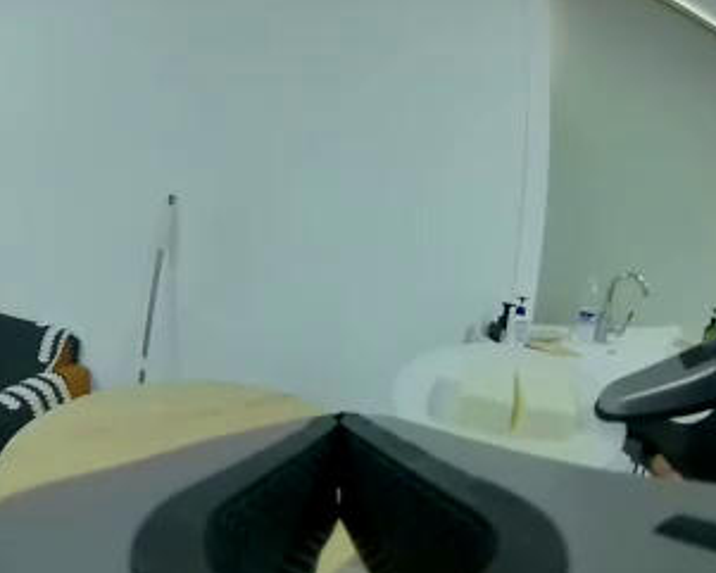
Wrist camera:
From the viewpoint of this photo, the point at (258, 243) is 106.9 cm away.
From where the picture was taken, the point at (217, 136) is about 100.1 cm away.
The segment joining the point at (465, 120) and the point at (638, 350) has a length of 101.9 cm.
The depth at the point at (300, 158) is 103.8 cm.
The point at (465, 120) sits 106.6 cm from the camera.
The z-distance from the camera to the point at (220, 267) is 106.9 cm.
